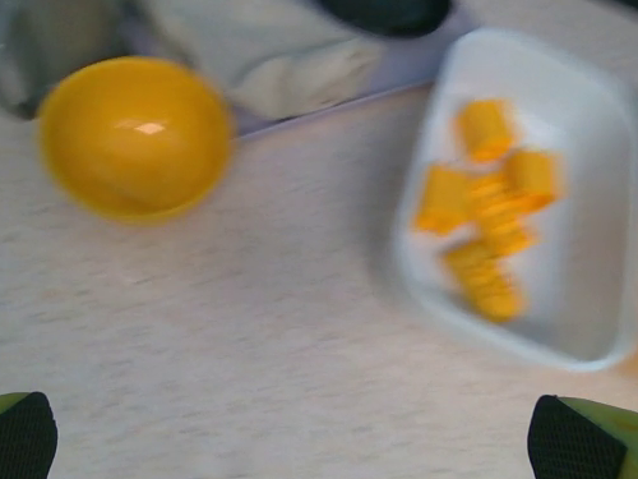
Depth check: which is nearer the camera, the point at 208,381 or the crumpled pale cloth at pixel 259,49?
the point at 208,381
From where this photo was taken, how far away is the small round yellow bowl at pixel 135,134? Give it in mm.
324 mm
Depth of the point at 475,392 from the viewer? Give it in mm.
342 mm
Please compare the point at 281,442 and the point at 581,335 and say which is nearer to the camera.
the point at 281,442
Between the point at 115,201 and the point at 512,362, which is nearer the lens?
the point at 115,201
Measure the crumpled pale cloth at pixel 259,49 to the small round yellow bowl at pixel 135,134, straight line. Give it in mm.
117 mm
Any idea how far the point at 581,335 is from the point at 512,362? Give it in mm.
53 mm
